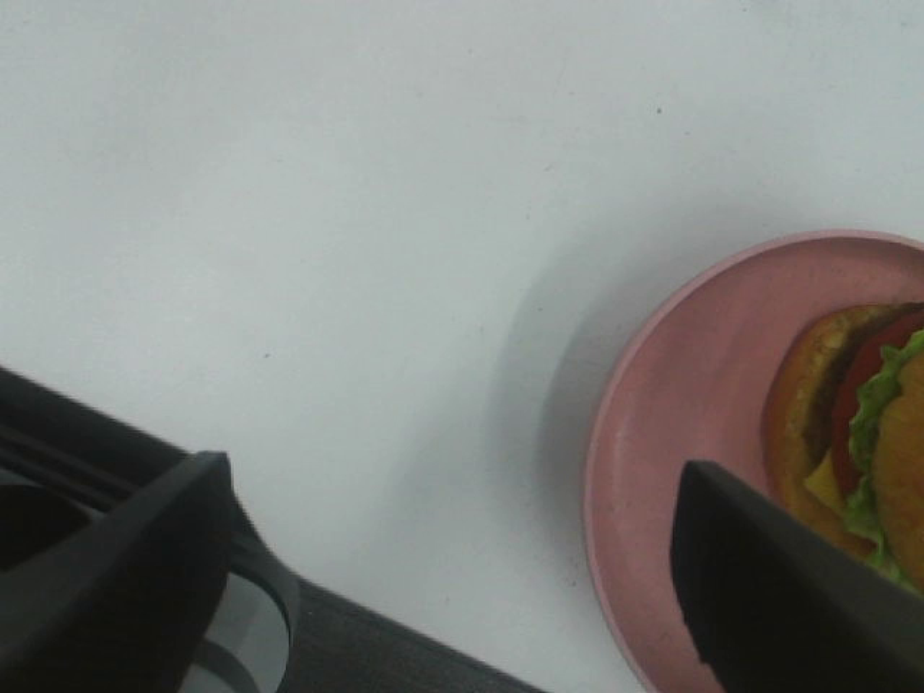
How far apart are the fingertips and the layered burger at (866,435)? Answer: ~15.7 centimetres.
In this picture, the round pink plate at (679,419) is left of the gripper or right? Answer: Right.
What advance is still needed to bring the fingertips level with the round pink plate at (679,419)? Answer: ~14.5 centimetres.
